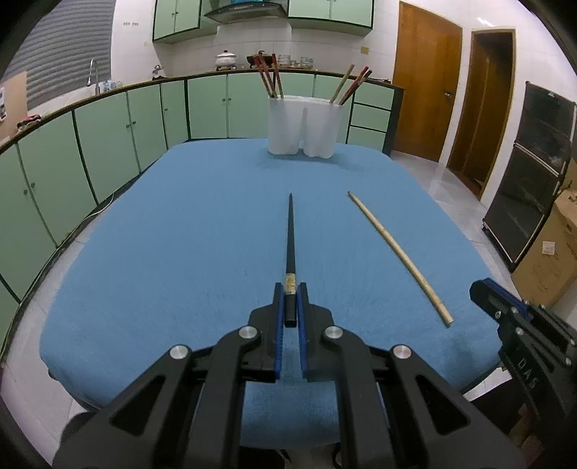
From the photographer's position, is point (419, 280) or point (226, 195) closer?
point (419, 280)

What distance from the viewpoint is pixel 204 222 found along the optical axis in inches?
10.18

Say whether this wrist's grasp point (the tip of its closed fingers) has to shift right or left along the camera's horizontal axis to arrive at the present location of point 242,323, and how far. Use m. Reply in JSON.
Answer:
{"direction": "left", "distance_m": 0.038}

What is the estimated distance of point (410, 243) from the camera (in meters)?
0.253

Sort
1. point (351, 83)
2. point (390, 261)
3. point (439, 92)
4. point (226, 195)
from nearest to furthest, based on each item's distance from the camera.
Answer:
point (390, 261), point (226, 195), point (351, 83), point (439, 92)

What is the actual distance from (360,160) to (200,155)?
0.356 metres

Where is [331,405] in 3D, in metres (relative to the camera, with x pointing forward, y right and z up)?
(0.117, 0.028, -0.116)

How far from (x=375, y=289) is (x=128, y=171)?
1.806 m

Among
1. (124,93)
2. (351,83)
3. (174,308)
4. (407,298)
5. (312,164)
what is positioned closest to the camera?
(174,308)

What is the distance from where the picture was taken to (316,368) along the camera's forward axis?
0.064 m

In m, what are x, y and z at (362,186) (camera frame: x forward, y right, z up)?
(0.360, 0.124, 0.085)

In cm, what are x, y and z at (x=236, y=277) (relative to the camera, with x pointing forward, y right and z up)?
(20.0, -5.0, -3.8)

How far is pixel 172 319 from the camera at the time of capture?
0.158m

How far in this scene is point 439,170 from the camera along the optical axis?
83.61 inches

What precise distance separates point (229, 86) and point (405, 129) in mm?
2085

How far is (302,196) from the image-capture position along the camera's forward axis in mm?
317

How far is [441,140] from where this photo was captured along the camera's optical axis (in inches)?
87.46

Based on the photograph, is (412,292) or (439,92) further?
(439,92)

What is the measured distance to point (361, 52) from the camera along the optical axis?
1.739 m

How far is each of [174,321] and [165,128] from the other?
2.123 meters

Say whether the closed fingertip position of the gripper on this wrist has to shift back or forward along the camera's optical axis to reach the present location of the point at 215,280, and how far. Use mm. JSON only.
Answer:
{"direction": "forward", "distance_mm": 64}

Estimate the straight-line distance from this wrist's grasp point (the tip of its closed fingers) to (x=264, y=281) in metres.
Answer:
0.072

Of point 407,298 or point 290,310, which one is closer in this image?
point 290,310

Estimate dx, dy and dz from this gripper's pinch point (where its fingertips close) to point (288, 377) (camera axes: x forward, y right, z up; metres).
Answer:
(0.003, -0.001, -0.065)

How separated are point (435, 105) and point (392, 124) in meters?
0.983

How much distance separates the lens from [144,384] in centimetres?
4.5

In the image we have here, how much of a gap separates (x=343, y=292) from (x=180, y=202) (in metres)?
0.252
